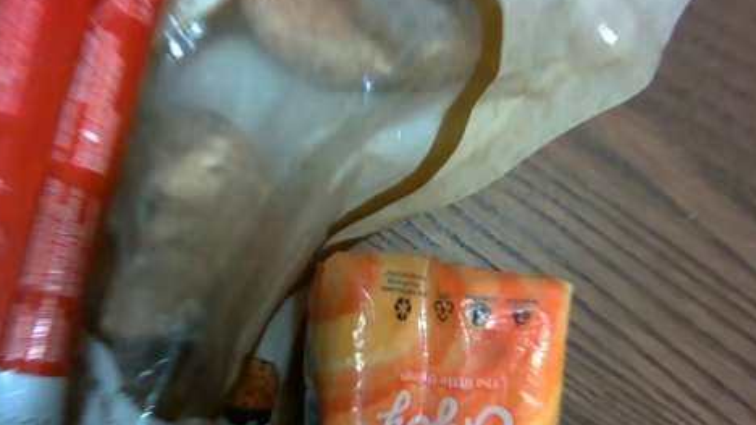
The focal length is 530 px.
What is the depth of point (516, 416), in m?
0.103
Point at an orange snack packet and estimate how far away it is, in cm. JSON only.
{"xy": [438, 335], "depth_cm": 10.2}
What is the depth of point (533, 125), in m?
0.119
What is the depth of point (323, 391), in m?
0.100
